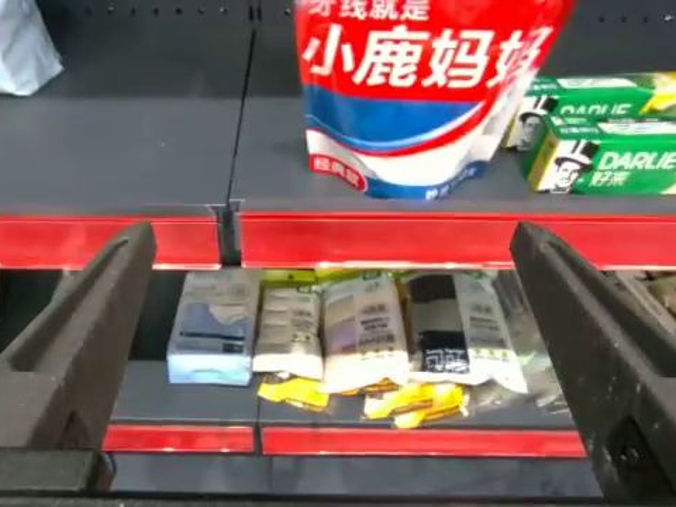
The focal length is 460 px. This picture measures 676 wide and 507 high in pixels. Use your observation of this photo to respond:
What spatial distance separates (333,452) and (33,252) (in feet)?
1.652

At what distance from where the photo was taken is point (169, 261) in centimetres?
30.6

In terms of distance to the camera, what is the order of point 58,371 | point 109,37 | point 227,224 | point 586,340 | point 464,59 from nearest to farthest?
point 58,371 → point 586,340 → point 464,59 → point 227,224 → point 109,37

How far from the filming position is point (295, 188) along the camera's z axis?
1.028ft

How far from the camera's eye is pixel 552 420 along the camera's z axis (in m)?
0.700

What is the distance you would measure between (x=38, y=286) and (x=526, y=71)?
0.780 m

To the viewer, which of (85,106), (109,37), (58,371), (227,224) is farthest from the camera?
(109,37)

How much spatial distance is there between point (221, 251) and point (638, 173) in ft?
0.931

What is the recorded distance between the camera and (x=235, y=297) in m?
0.706

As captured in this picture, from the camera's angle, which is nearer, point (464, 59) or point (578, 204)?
point (464, 59)

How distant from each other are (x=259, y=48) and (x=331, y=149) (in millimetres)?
238

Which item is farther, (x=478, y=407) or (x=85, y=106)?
(x=478, y=407)

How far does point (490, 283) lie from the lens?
721 mm

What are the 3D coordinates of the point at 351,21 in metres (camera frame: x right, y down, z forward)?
(0.006, -0.114, 0.232)

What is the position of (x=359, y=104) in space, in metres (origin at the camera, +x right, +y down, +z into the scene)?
(0.011, -0.082, 0.262)

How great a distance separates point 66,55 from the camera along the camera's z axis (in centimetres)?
43.9

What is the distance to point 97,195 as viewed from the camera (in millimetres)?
303

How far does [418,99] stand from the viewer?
0.259 metres

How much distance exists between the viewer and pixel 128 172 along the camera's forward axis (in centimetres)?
32.3

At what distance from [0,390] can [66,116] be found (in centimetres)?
37.1

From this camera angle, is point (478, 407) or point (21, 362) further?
point (478, 407)

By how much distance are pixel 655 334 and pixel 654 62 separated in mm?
503

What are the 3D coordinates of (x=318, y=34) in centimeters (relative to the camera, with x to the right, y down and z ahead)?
(-1.0, -11.1, 23.9)
